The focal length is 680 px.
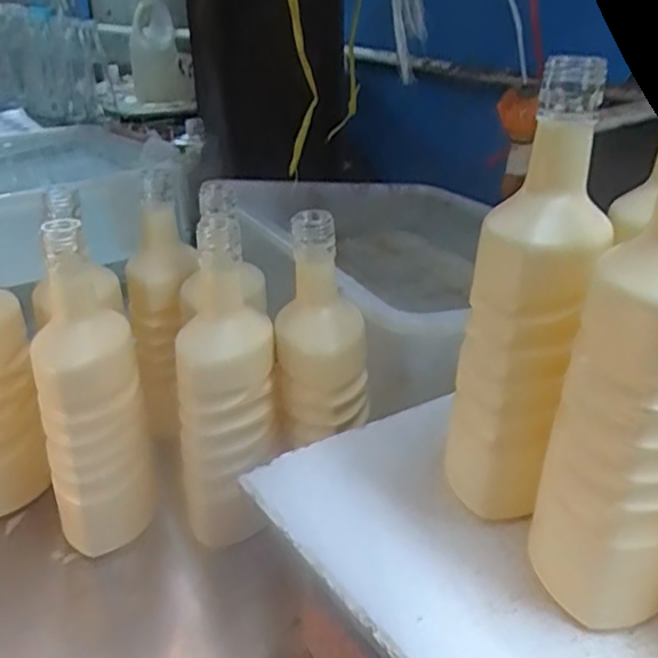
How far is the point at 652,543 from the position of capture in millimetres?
315

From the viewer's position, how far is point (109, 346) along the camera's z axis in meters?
0.489

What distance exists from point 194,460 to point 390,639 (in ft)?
0.726

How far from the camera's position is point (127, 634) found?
18.56 inches

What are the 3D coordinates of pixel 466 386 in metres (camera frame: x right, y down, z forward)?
(0.082, 0.034, 0.407)

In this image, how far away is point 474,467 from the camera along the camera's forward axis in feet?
1.329

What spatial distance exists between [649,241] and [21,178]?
3.399ft

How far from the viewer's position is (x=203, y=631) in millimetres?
476

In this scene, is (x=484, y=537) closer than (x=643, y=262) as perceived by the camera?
No

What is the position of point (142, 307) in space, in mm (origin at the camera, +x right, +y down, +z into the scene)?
(-166, -19, 608)

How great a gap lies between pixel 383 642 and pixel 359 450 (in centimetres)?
16.9

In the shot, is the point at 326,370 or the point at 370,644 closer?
the point at 370,644

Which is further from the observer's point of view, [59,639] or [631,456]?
[59,639]

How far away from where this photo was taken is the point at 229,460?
0.517 meters

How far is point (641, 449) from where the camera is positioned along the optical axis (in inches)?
11.54

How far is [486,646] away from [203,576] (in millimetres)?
254

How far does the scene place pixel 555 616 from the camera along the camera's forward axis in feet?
1.128

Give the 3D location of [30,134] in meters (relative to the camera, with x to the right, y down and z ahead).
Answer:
(-0.440, -0.287, 1.005)

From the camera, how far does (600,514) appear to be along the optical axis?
1.030ft

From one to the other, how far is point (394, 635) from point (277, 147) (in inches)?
29.74

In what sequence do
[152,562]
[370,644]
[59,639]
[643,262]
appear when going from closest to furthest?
[643,262], [370,644], [59,639], [152,562]

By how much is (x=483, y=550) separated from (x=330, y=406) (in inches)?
6.27

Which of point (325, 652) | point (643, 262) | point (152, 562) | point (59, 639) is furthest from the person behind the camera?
point (152, 562)
